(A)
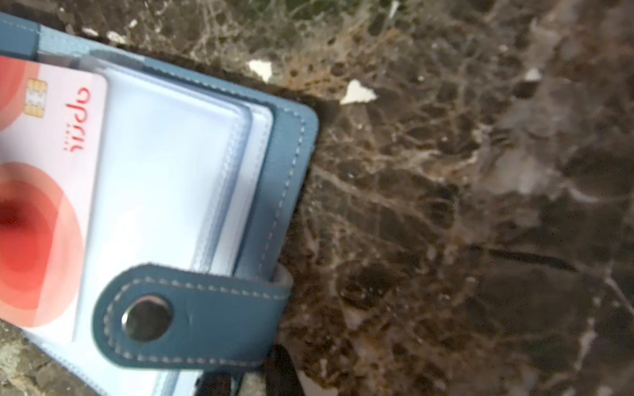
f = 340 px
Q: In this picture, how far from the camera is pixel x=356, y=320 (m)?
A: 0.102 m
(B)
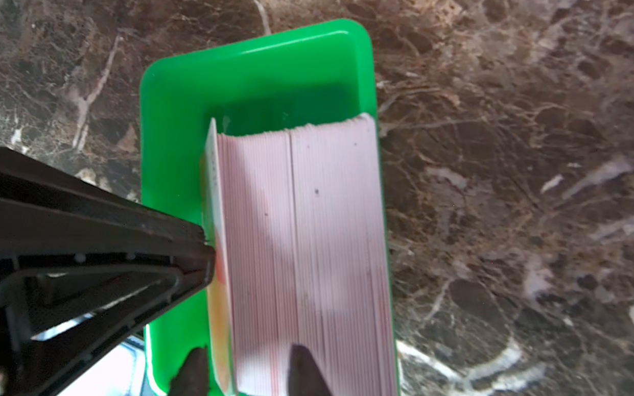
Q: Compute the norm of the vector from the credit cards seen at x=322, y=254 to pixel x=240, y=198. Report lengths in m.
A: 0.033 m
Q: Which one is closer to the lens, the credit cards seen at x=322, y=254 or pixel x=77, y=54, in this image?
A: the credit cards seen at x=322, y=254
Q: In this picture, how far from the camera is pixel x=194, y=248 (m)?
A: 0.116 m
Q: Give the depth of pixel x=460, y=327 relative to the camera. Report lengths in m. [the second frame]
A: 0.160 m
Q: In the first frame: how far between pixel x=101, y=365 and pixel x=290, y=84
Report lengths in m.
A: 0.102 m
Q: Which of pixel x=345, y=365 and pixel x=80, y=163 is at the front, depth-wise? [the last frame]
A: pixel x=345, y=365
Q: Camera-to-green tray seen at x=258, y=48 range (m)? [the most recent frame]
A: 0.128 m
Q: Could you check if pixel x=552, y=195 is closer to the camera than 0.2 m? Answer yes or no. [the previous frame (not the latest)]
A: yes
